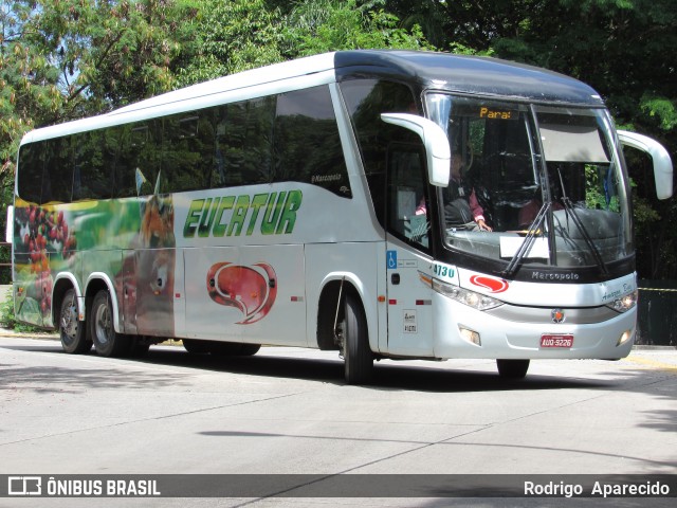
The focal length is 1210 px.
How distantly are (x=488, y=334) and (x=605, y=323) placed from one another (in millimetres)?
1494

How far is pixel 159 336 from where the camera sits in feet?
61.1

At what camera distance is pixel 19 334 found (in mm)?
28641

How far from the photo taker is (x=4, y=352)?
68.1 ft

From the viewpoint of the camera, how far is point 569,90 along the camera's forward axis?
1427 cm

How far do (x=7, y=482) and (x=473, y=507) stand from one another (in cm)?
311

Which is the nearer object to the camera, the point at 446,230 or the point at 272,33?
the point at 446,230

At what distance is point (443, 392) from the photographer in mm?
13781

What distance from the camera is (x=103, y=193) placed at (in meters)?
20.2

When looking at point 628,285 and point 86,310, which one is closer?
point 628,285

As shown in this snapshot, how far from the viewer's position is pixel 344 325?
14539mm

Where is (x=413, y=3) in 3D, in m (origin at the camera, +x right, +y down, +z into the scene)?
(2.16, -7.24, 34.97)

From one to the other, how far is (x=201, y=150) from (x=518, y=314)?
6289 millimetres

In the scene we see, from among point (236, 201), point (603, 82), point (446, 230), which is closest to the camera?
point (446, 230)

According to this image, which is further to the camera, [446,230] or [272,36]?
[272,36]

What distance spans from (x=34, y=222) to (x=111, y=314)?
3521mm

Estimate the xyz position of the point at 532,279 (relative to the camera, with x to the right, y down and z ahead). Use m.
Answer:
(2.11, 0.28, 13.14)

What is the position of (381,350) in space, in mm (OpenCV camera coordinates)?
(492, 1111, 13867)

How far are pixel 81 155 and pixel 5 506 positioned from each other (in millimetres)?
14494

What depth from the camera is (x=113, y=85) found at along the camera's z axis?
37.1 meters

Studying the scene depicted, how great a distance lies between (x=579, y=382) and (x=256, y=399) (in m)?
4.26

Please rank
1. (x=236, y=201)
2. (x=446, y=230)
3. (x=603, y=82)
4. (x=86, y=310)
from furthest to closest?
1. (x=603, y=82)
2. (x=86, y=310)
3. (x=236, y=201)
4. (x=446, y=230)

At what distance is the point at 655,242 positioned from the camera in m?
38.1
